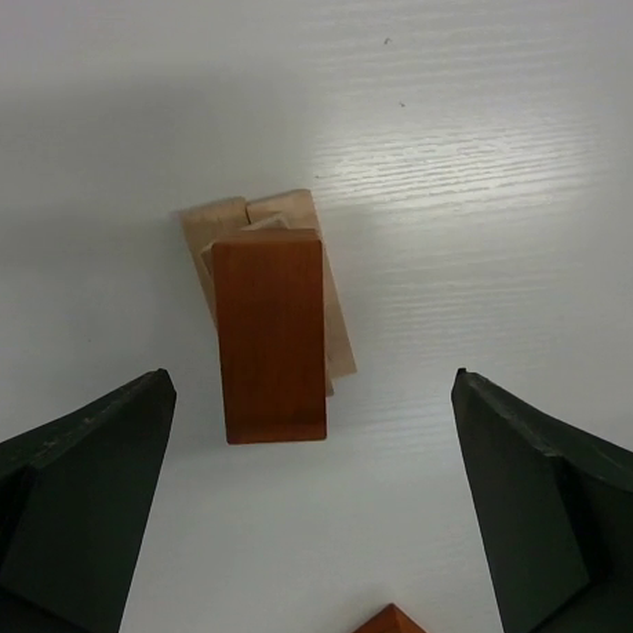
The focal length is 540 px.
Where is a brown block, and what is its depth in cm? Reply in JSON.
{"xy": [266, 269], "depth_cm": 14.6}
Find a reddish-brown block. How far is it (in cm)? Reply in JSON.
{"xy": [379, 625], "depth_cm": 26.1}
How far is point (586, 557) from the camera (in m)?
0.073
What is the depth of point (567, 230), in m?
0.226
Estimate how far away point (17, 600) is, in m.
0.078
